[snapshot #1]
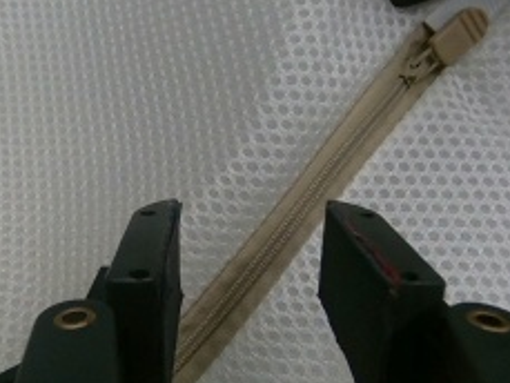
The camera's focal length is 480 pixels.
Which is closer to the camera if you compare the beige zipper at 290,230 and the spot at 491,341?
spot at 491,341
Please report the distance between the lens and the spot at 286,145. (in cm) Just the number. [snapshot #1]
14.7
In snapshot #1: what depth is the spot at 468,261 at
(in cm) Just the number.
13.2
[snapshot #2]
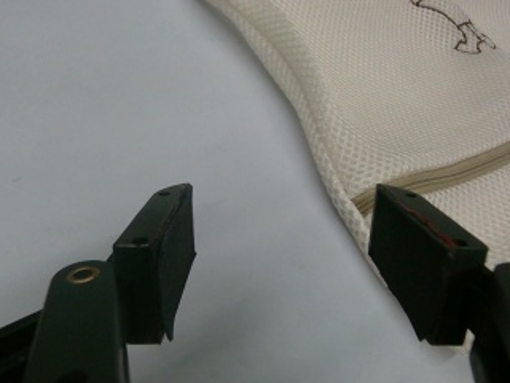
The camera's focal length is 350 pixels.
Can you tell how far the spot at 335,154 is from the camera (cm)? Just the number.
18.1
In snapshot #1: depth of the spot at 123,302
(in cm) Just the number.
7.1
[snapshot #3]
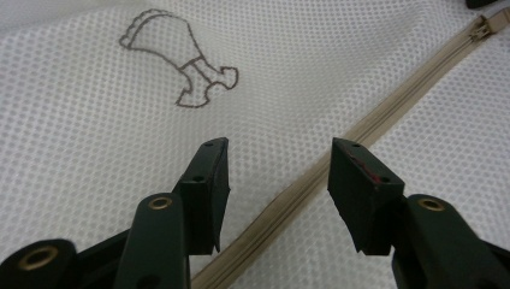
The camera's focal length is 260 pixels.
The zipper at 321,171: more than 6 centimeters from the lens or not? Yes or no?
Yes
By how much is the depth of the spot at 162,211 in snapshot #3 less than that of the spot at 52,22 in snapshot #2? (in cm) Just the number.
14.0
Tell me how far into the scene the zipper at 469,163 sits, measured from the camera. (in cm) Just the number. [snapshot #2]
20.3
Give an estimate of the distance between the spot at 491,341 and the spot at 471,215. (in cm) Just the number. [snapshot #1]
7.8
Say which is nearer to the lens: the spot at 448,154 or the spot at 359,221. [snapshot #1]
spot at 359,221
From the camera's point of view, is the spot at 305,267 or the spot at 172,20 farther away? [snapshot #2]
spot at 172,20
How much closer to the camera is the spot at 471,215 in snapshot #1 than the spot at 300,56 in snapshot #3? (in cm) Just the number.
6.4
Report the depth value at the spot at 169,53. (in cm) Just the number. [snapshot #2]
21.2
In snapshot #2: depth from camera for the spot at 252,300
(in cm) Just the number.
14.5
